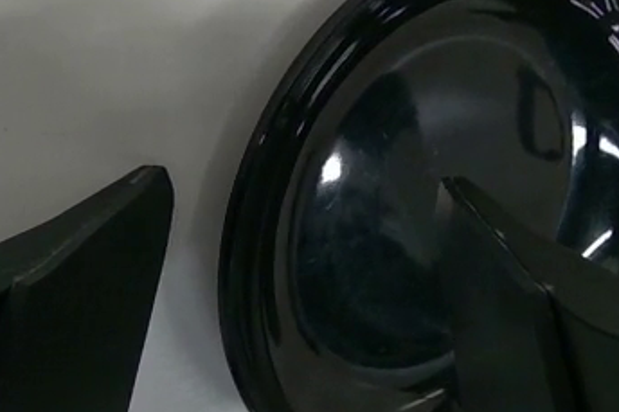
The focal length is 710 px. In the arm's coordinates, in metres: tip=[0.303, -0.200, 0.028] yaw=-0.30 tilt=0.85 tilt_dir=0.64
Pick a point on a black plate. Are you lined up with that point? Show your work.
Black plate: at (470, 123)
Spot straight below the gripper: (284, 180)
Gap right in the picture ≈ 0.062 m
Gap up in the picture ≈ 0.003 m
Picture right, in the arm's axes = (cos(yaw), sin(yaw)) = (cos(-0.30), sin(-0.30)) = (0.955, -0.296)
Picture up, in the arm's axes = (-sin(yaw), cos(yaw)) = (0.296, 0.955)
Move = gap right · picture right + gap up · picture up = 0.062 · (0.955, -0.296) + 0.003 · (0.296, 0.955) = (0.060, -0.015) m
Target = tip + move = (0.303, -0.200) + (0.060, -0.015) = (0.363, -0.215) m
Length of the move = √(0.060² + (-0.015)²) = 0.062 m
Lined up (within 0.02 m)? 0.062 ≥ 0.02, so no
